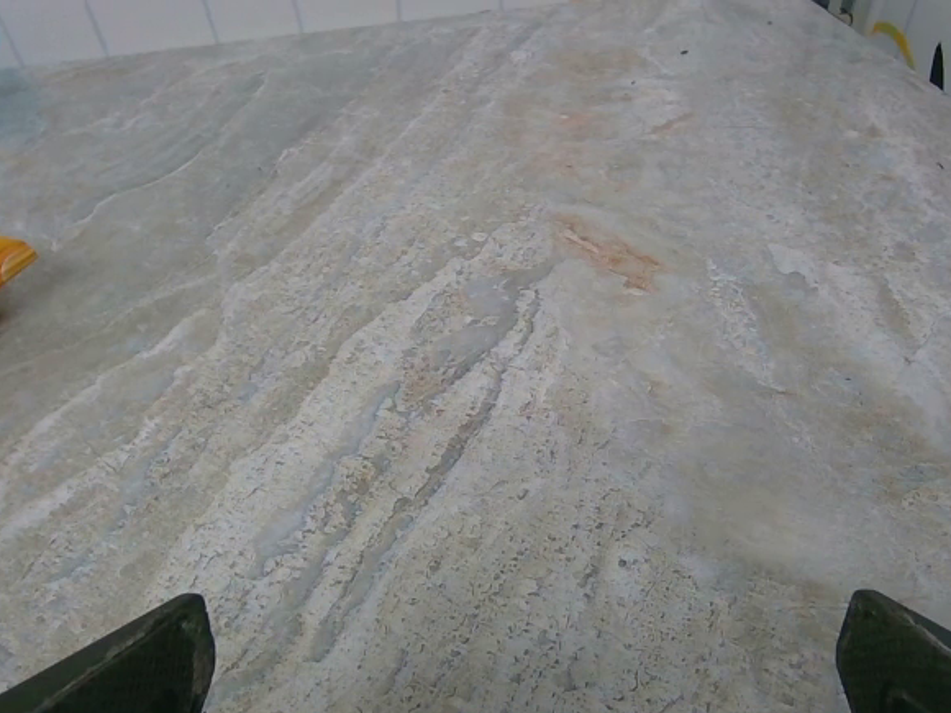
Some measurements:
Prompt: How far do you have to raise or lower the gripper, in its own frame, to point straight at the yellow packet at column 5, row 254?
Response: Up: 20 mm

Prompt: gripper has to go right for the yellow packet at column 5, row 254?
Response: Nope

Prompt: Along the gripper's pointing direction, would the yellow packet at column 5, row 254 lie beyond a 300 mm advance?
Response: Nope

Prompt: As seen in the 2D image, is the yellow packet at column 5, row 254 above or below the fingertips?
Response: Above

